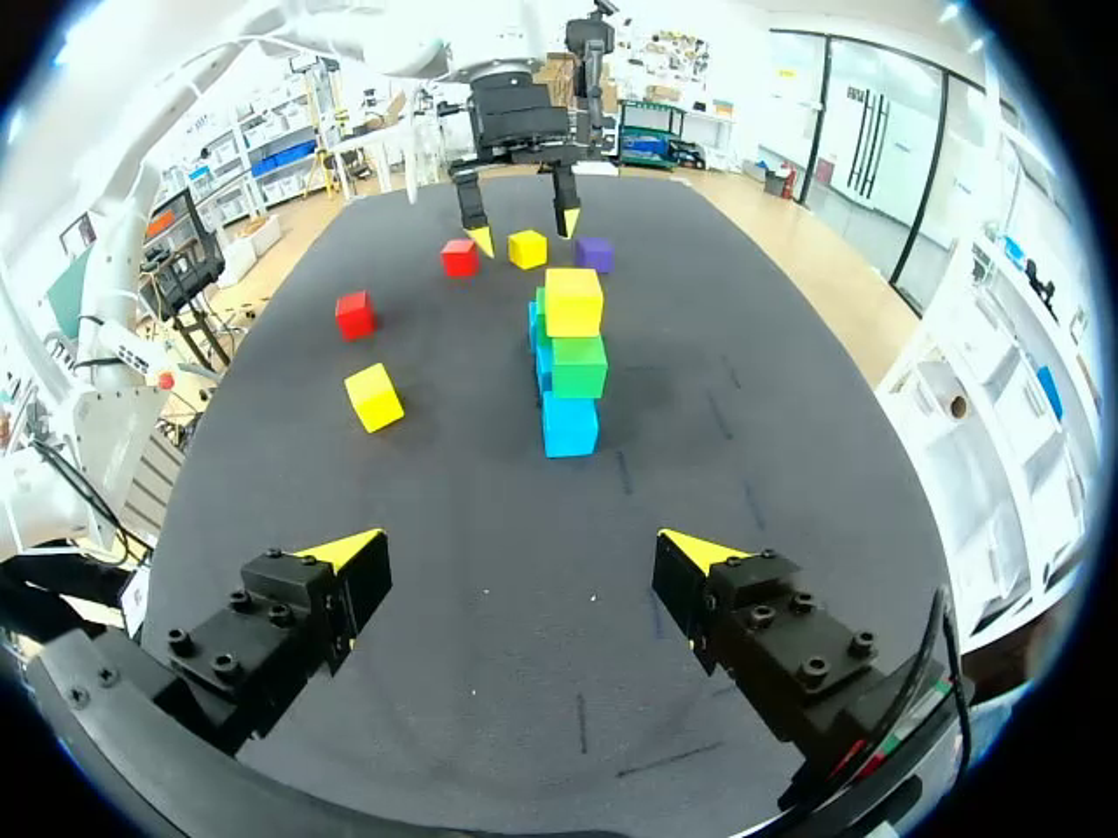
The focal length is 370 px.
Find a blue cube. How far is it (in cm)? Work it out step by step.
Location: (568, 418)
Opposite edges: (570, 398), (570, 456)
Apparent size = 456 - 398 = 58 px
Actual size ≈ 3.6 cm
Depth = focal length * actual size / apparent size = 370 * 3.6 / 58 = 23.0 cm
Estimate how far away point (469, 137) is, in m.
3.019
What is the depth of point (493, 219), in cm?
46.8
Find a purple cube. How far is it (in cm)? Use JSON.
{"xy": [591, 252], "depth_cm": 34.3}
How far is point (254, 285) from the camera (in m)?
1.926
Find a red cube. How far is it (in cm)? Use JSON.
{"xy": [355, 315], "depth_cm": 29.6}
